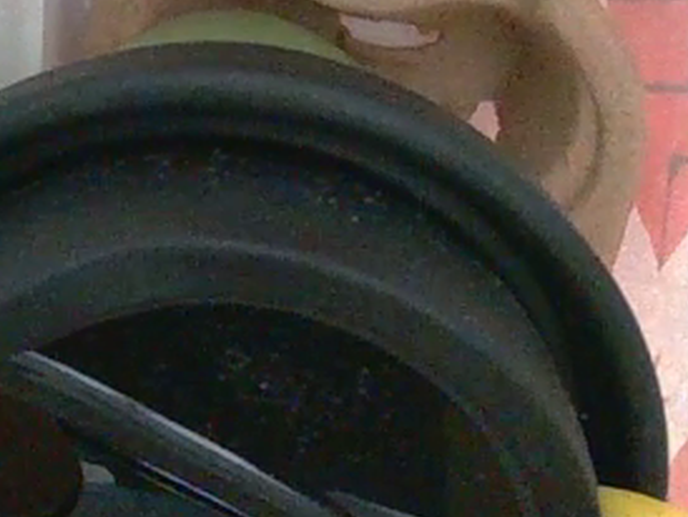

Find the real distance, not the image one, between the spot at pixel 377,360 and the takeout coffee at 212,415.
1.4 cm
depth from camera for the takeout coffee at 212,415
7.7 cm
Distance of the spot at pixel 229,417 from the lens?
7.8 cm
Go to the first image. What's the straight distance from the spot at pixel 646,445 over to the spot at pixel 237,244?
4.9 cm
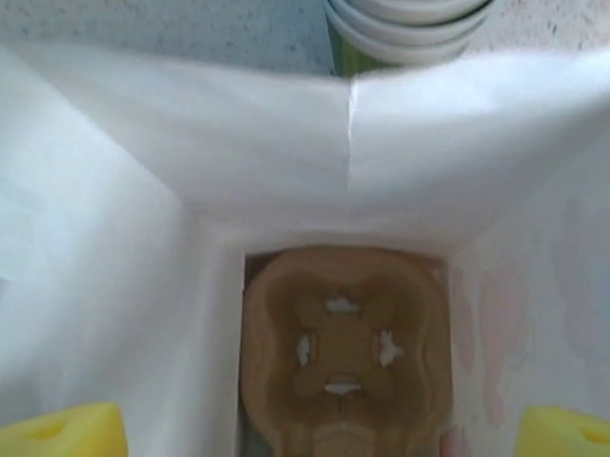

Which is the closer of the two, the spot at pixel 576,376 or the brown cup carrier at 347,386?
The spot at pixel 576,376
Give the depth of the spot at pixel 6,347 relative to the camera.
9.7 cm
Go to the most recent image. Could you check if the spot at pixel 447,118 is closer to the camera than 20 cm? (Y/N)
Y
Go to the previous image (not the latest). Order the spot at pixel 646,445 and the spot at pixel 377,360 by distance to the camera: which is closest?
The spot at pixel 377,360
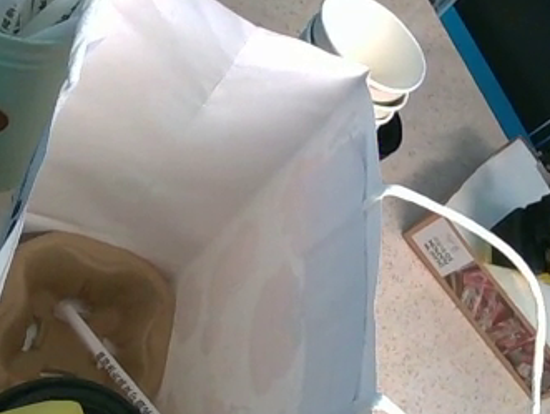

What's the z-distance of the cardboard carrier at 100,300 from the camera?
43.0 cm
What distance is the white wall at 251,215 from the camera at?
34.9 cm
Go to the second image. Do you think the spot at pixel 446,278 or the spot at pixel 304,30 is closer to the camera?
The spot at pixel 446,278
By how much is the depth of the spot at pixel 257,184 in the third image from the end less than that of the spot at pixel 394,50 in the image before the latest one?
17.4 cm
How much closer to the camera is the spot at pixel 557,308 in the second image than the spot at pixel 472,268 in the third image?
45.1 cm
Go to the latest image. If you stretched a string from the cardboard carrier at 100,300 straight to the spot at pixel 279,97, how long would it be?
21.7 cm
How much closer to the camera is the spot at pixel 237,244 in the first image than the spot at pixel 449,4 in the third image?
86.3 cm
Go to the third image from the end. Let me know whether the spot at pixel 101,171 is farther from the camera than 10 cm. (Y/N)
N
